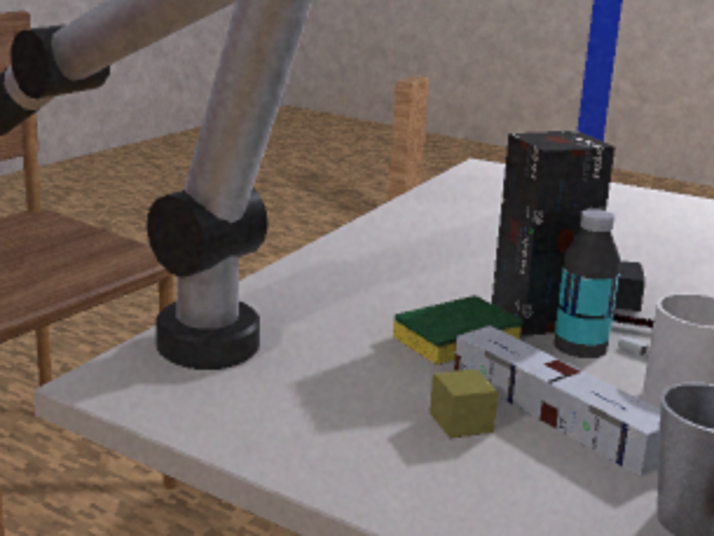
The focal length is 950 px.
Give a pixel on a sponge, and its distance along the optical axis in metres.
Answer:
(448,326), 0.983 metres

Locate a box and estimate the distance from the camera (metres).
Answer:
(565, 399), 0.846 metres

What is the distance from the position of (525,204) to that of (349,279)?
24.7 cm

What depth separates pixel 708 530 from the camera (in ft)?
2.373

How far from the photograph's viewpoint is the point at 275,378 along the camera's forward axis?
2.999 feet

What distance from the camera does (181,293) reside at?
36.22 inches

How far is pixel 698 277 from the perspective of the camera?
121.6cm

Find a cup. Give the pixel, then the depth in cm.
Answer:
(698,457), 69.9 cm

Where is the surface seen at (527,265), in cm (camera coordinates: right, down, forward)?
(17.2, -0.3, 100.7)

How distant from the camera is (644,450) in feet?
2.604

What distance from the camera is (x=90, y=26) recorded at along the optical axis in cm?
96.2

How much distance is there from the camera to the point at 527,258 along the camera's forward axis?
1005mm

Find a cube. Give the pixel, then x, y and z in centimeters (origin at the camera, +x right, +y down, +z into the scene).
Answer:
(464, 403), at (8.8, 11.3, 82.7)

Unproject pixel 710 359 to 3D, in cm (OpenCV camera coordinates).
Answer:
(29.7, 7.6, 86.3)

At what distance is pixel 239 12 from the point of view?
77.7cm
